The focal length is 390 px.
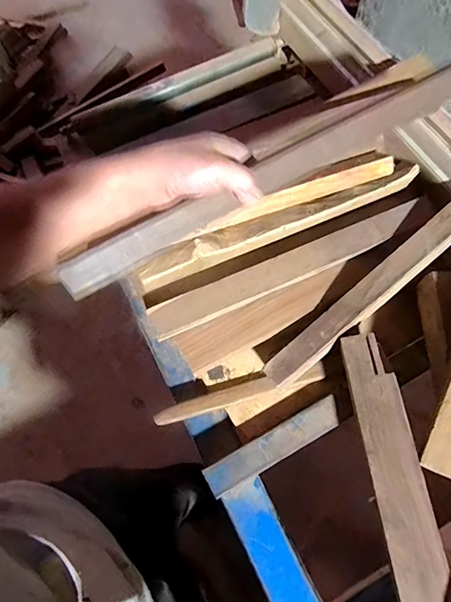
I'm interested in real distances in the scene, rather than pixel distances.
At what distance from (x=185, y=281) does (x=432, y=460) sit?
0.377 m

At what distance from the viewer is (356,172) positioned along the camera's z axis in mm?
537

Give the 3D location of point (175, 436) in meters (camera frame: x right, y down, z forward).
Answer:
(-0.186, 0.509, 1.462)

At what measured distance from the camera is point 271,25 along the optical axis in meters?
0.785

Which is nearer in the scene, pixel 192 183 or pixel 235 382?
pixel 192 183

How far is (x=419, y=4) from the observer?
3.809 feet

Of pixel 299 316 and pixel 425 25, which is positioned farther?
pixel 425 25

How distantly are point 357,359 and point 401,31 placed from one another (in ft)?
4.113

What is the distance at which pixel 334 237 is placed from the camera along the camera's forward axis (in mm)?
538

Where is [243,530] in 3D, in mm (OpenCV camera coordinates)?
(24, 300, 511)

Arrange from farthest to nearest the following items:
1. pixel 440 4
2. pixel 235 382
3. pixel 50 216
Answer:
1. pixel 440 4
2. pixel 235 382
3. pixel 50 216

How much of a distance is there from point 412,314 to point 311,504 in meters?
0.826

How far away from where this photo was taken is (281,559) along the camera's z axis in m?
0.501

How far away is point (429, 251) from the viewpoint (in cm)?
50.5

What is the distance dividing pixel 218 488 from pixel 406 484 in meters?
0.224

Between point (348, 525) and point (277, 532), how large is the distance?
2.541ft

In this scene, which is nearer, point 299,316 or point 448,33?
point 299,316

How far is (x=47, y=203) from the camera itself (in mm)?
344

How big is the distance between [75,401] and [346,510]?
0.993 meters

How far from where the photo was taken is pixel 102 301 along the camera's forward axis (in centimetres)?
146.2

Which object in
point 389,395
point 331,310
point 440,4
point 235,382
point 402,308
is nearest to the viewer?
point 389,395

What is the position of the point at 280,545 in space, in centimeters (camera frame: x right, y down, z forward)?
(7.3, 31.8, 50.8)

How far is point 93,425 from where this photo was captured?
144.8cm
